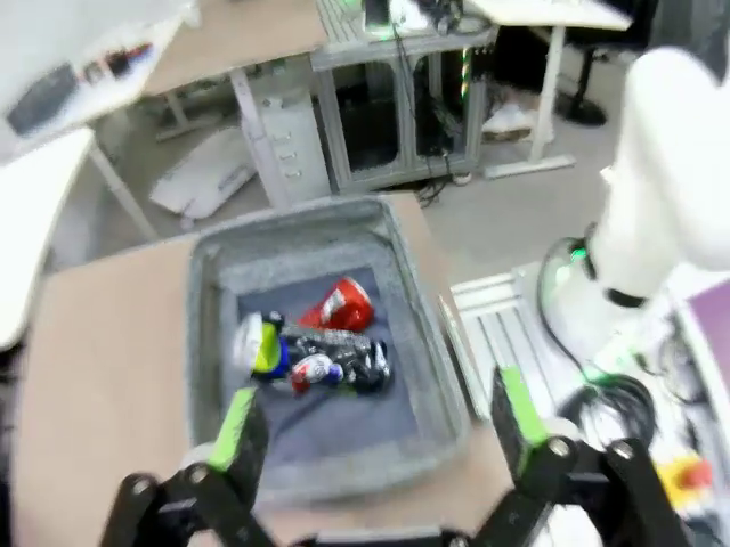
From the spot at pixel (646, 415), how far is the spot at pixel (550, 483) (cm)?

Just about 52.1 centimetres.

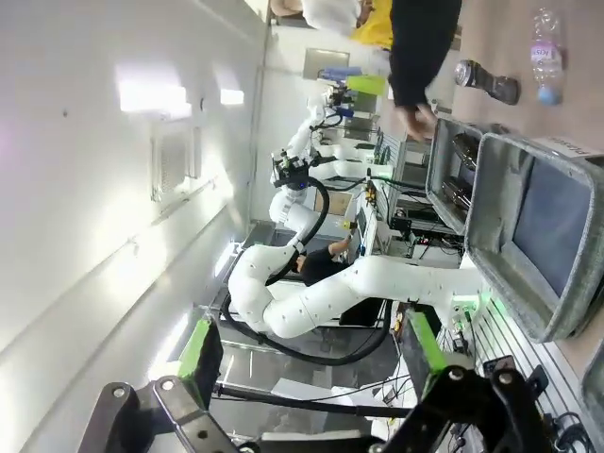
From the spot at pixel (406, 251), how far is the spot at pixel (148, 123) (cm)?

Just about 233.7 centimetres.

